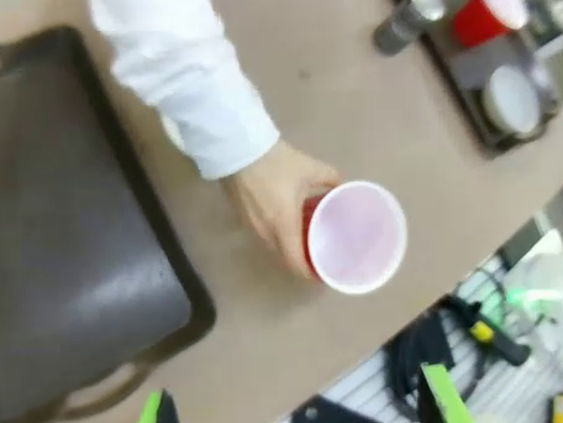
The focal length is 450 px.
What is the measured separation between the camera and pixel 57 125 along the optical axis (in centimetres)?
43.6

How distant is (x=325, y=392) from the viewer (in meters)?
0.67

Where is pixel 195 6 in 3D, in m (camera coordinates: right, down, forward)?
(-0.066, -0.159, 0.319)

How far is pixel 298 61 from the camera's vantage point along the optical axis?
22.51 inches

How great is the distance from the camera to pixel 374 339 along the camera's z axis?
1.769 ft

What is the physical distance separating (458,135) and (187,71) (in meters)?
0.48

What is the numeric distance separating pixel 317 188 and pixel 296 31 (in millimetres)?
265

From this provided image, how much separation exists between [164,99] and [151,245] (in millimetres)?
177

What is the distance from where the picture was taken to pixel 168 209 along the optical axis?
47.7cm

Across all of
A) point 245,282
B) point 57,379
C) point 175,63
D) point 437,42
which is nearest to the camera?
point 175,63

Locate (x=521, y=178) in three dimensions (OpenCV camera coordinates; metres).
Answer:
(0.419, -0.058, 0.704)

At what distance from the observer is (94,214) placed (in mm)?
437

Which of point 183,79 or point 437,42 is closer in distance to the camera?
point 183,79

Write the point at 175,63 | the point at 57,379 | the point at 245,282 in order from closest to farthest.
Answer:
the point at 175,63 → the point at 57,379 → the point at 245,282

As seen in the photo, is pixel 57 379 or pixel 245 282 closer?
pixel 57 379

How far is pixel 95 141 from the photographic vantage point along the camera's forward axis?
17.71 inches

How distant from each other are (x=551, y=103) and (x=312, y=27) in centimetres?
51.6

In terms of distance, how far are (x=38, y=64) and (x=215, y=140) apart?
25.4cm

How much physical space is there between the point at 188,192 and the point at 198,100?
171mm

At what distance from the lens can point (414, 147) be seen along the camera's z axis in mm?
618

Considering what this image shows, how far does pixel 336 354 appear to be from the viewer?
1.703 ft

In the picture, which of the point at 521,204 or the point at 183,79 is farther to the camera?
the point at 521,204

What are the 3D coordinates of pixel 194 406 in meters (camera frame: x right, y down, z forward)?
(-0.094, 0.213, 0.453)
